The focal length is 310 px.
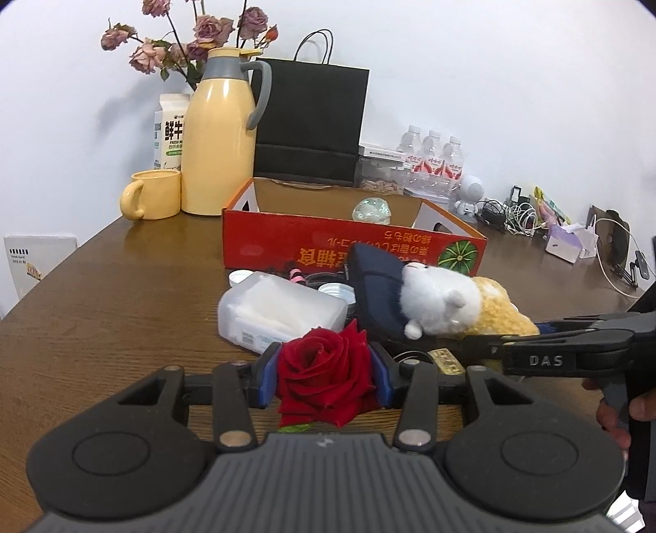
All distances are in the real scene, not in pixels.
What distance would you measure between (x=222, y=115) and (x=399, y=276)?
0.396 meters

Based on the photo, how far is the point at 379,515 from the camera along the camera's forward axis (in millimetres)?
38

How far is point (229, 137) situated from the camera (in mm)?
465

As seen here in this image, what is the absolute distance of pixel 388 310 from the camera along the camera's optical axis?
0.236 m

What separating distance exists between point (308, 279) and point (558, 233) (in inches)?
28.18

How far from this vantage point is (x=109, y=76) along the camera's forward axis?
1.785ft

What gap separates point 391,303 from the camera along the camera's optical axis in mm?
244

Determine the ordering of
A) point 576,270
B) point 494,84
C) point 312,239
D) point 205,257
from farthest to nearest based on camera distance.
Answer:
point 494,84 → point 576,270 → point 205,257 → point 312,239

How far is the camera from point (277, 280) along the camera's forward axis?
0.813 feet

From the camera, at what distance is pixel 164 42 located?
0.438 m

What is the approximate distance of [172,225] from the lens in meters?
0.457

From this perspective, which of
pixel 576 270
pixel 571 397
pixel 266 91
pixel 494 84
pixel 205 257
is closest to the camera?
pixel 571 397

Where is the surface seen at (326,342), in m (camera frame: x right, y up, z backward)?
(0.000, -0.029, -0.131)

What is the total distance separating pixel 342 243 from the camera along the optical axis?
0.341m

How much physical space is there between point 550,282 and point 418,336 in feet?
1.393

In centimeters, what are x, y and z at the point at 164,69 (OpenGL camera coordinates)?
(-32.4, 40.9, -44.6)

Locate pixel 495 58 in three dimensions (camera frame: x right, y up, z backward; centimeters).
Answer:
(50.9, 65.1, -64.3)

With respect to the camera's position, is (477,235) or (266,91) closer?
(477,235)

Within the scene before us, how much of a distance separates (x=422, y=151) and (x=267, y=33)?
1.641 ft

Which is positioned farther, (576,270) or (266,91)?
(576,270)

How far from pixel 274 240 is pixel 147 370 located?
194 mm

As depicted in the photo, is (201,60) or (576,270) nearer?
(201,60)

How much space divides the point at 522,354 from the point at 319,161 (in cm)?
58.7
